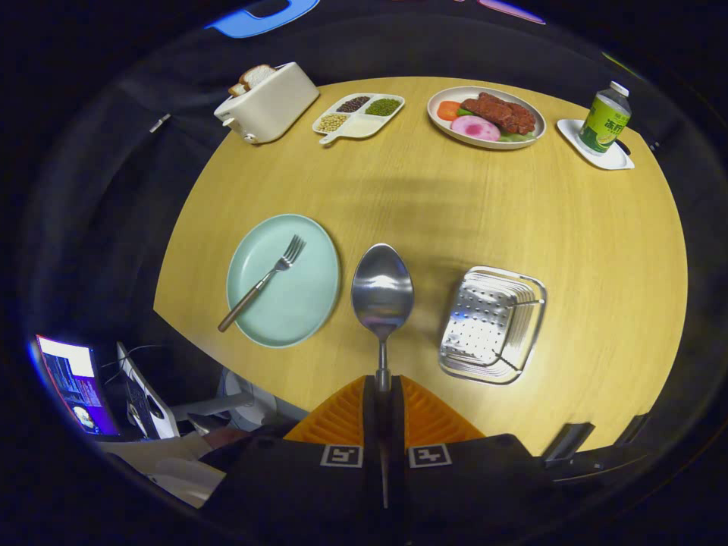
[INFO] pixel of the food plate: 487,118
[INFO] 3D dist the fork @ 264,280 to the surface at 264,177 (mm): 253
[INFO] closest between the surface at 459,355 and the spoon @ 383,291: spoon @ 383,291
